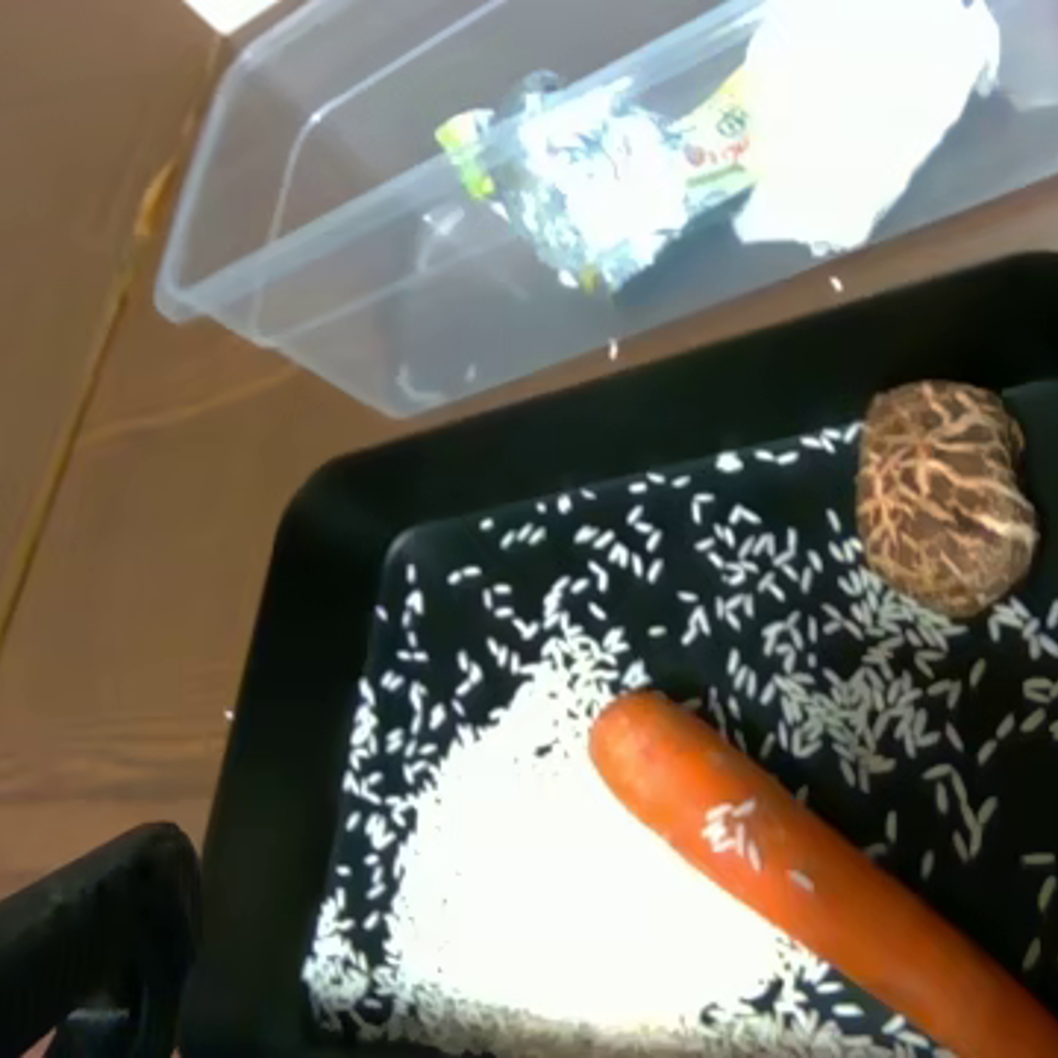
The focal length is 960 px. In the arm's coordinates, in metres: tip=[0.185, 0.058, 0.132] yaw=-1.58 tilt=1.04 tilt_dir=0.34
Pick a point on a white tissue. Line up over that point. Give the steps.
White tissue: at (868, 72)
Spot straight below the gripper: (960, 953)
Gap right in the image ≈ 0.018 m (measured parallel to the ground, though from here the point appears left of the landing spot)
Gap up in the image ≈ 0.198 m
Image right, in the arm's axes = (cos(yaw), sin(yaw)) = (cos(-1.58), sin(-1.58)) = (-0.009, -1.000)
Image up, in the arm's axes = (-sin(yaw), cos(yaw)) = (1.000, -0.009)
Move = gap right * image right + gap up * image up = 0.018 * (-0.009, -1.000) + 0.198 * (1.000, -0.009) = (0.198, -0.020) m
Goal = tip + move = (0.185, 0.058) + (0.198, -0.020) = (0.383, 0.038) m
Distance to move = sqrt(0.198^2 + (-0.020)^2) = 0.199 m
Lined up already (within 0.02 m)? 0.199 >= 0.02, so no
